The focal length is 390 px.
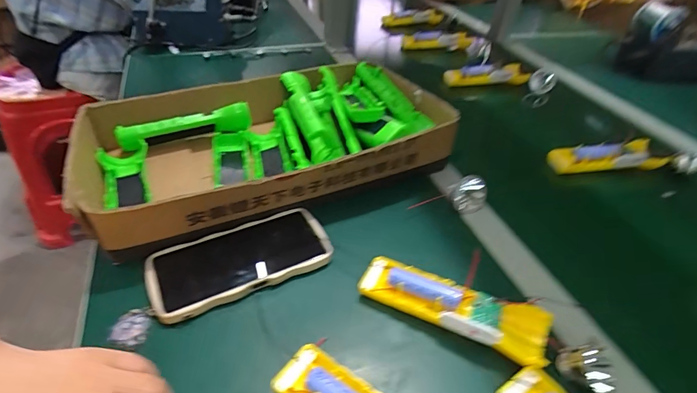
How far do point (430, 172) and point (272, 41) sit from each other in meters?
0.548

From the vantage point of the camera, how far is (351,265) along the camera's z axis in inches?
15.72

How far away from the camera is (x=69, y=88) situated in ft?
3.746

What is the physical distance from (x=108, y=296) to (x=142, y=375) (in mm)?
138

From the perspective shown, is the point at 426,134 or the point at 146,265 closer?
the point at 146,265

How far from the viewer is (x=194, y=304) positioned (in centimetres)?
34.9

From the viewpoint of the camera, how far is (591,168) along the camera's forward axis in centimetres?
56.0

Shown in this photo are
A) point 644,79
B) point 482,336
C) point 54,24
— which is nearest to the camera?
point 482,336

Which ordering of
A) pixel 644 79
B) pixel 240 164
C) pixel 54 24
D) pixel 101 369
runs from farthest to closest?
pixel 54 24
pixel 644 79
pixel 240 164
pixel 101 369

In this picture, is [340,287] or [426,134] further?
[426,134]

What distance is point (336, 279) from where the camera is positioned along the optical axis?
0.390m

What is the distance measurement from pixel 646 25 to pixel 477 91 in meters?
0.382

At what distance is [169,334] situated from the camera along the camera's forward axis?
33.7cm

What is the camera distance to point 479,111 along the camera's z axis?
0.859 metres

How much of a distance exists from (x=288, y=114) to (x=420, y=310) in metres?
0.322

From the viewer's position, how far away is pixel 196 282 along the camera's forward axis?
1.207 feet

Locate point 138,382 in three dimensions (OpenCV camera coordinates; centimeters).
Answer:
(-13.6, 12.1, 25.5)

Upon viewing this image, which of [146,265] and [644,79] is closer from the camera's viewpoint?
[146,265]

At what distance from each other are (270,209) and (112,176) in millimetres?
191

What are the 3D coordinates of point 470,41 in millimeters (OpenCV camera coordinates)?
(285, -363, 919)

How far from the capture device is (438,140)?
1.590ft

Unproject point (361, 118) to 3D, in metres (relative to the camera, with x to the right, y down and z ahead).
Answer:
(0.016, -0.095, 0.482)

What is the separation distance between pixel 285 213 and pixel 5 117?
1.169m
